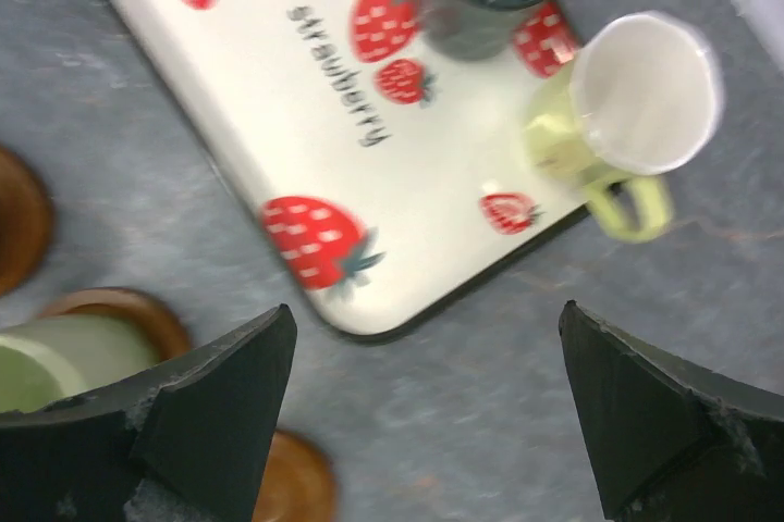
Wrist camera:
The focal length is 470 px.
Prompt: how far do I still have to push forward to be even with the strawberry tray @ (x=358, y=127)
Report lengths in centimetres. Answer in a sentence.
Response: Projected onto the approach axis, the distance from the fingertips to the strawberry tray @ (x=358, y=127) comes to 20.4cm.

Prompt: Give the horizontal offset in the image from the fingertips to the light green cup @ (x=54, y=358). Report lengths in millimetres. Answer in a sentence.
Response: Taken left-right from the claw, the light green cup @ (x=54, y=358) is located 182mm left.

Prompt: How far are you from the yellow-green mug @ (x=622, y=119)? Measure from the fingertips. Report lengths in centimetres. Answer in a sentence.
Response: The yellow-green mug @ (x=622, y=119) is located 23.1cm from the end effector's fingertips.

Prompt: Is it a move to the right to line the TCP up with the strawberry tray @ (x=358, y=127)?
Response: no

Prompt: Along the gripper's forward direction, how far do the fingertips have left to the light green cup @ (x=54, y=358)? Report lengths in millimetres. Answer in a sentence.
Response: Only counting the approach direction, the light green cup @ (x=54, y=358) is forward of the fingertip plane by 26mm.

